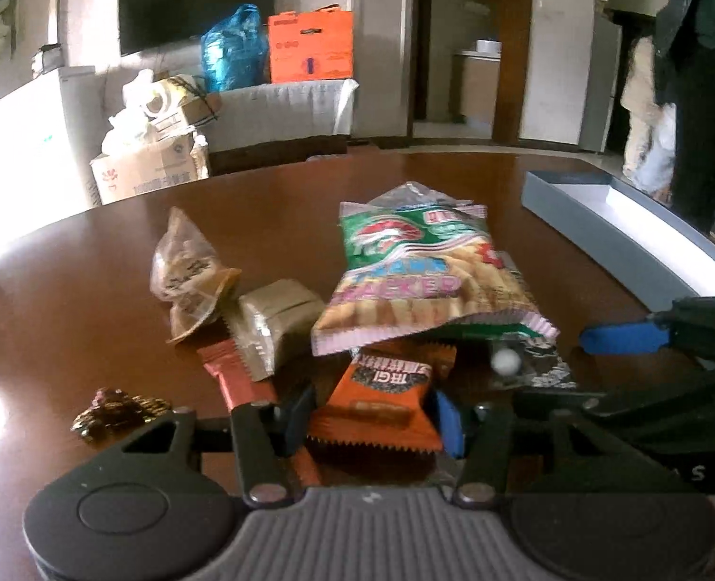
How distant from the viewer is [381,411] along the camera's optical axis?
0.130 meters

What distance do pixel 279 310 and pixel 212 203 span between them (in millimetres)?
261

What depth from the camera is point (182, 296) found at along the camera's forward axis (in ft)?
0.624

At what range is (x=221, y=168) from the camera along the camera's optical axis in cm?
173.4

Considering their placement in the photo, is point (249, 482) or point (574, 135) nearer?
point (249, 482)

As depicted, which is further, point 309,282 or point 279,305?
point 309,282

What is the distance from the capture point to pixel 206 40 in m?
1.397

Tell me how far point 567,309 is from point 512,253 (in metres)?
0.080

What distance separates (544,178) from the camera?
36.7cm

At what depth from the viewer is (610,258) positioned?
0.888 feet

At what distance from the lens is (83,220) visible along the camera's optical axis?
15.46 inches

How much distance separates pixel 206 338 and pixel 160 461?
156 mm

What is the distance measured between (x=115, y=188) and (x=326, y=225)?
1451mm

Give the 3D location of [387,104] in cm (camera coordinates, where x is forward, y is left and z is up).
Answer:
(215.7, -19.3, 126.9)

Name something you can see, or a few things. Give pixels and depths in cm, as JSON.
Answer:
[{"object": "orange packet", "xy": [381, 399], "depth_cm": 13.4}, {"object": "cracker bag", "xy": [423, 273], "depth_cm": 17.4}, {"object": "table", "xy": [103, 292], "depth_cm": 25.3}]

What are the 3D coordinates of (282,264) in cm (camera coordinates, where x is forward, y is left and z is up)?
(27.9, 6.0, 2.1)

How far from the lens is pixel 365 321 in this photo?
0.546ft

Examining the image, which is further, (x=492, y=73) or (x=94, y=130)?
(x=492, y=73)
